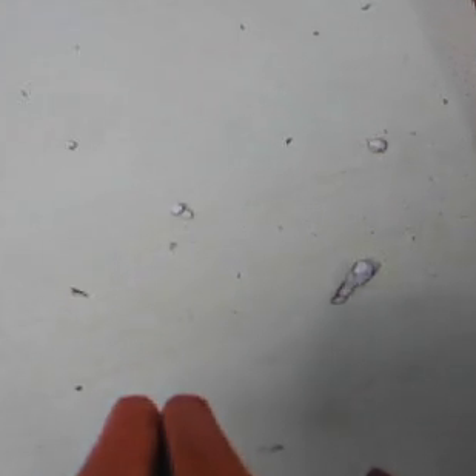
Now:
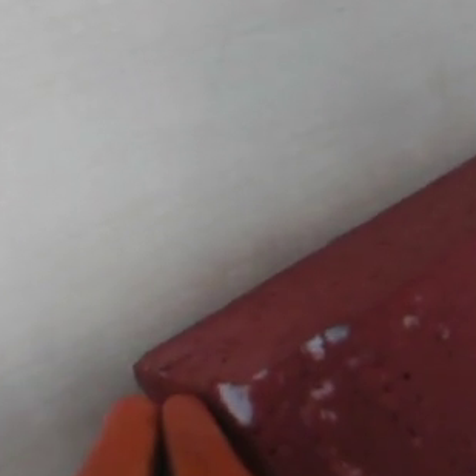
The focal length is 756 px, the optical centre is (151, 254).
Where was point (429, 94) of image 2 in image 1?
out of view
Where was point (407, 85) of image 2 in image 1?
out of view
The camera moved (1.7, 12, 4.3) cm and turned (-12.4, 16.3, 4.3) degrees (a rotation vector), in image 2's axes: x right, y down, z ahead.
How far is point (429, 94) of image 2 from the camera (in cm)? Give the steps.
Match in image 1: out of view, so can't triangulate
Estimated depth ≈ 18.2 cm
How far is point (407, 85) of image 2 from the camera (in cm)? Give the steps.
Match in image 1: out of view, so can't triangulate
Estimated depth ≈ 18.0 cm
